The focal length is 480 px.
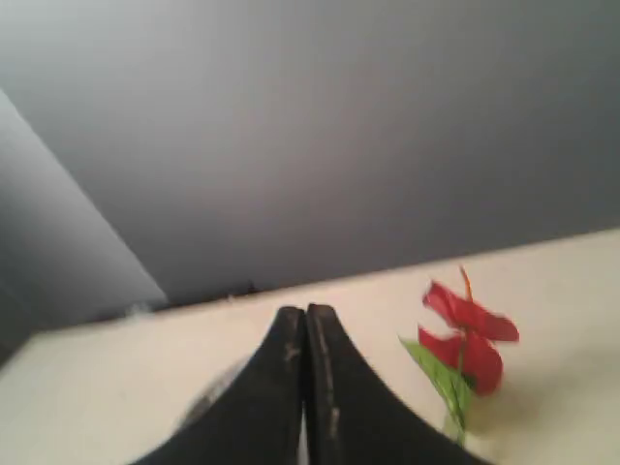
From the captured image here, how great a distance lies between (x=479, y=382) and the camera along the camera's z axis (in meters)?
0.472

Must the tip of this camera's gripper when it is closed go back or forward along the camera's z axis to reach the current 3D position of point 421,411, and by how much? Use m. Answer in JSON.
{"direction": "forward", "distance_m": 0.392}

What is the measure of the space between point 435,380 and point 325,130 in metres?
0.550

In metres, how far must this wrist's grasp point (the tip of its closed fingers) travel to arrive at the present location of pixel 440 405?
0.450

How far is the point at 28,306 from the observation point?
61.55 inches

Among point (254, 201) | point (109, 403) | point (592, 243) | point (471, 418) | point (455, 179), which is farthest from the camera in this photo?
point (254, 201)

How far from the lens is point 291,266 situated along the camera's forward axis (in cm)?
114.4

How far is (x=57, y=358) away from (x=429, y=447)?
42.31 inches

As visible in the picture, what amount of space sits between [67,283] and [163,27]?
0.896 meters

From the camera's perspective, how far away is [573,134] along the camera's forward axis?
81.3 cm

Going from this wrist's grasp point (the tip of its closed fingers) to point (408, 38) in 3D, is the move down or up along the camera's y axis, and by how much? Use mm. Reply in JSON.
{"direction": "up", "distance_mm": 317}

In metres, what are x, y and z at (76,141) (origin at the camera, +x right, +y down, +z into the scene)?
(-0.521, -0.159, 1.078)

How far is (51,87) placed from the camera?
1.003m

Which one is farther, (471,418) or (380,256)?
(380,256)

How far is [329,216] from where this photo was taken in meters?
1.030

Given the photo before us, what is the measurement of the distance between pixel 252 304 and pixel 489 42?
1.906 feet

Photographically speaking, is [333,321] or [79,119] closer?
[333,321]

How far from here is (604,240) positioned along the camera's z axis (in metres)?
0.622

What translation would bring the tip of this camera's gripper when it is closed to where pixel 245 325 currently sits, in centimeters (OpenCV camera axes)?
(-10.4, 15.5, 66.9)

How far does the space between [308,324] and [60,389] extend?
3.030 feet

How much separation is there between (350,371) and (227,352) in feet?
2.310

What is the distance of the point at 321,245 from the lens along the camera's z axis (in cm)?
108.2

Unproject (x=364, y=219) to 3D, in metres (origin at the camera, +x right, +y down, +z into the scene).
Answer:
(0.119, 0.014, 1.012)

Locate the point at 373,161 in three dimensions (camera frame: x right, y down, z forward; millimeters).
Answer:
(126, -101, 929)

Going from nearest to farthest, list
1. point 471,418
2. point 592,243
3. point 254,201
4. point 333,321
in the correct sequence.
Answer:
point 333,321
point 471,418
point 592,243
point 254,201

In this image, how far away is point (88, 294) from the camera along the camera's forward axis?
1423 millimetres

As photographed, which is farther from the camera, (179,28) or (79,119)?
(79,119)
